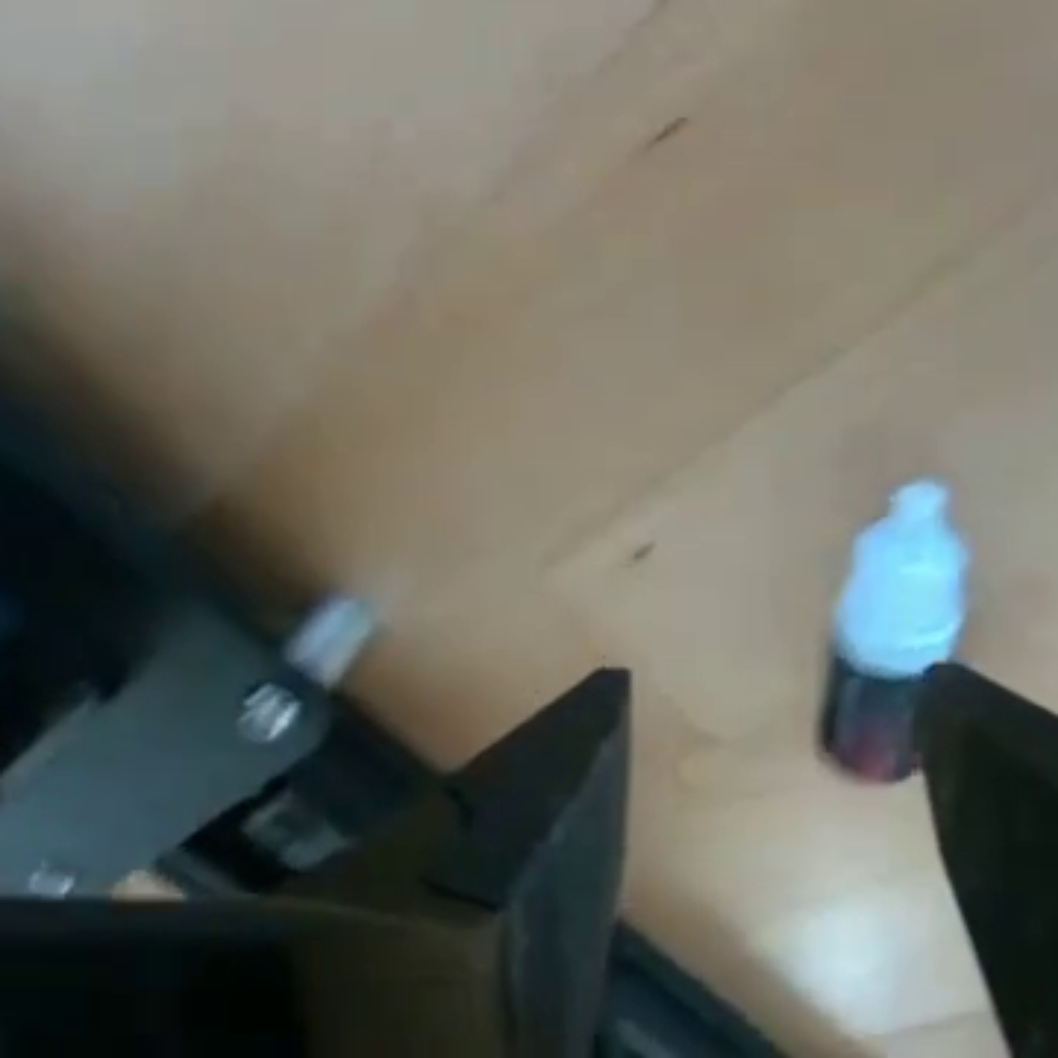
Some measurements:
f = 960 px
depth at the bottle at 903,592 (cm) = 13.1
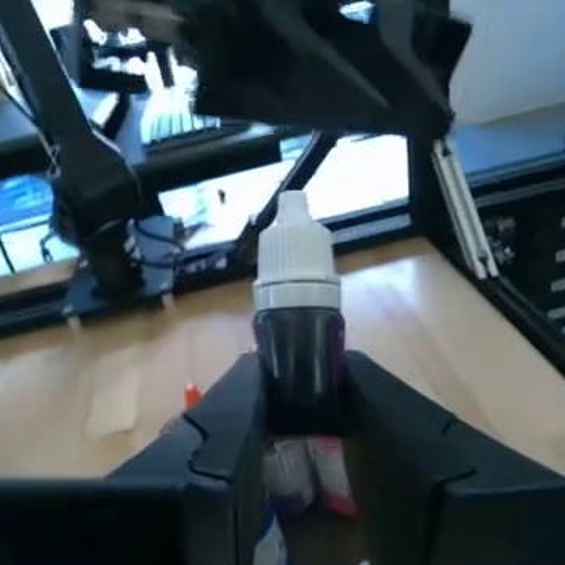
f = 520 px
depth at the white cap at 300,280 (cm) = 10.0
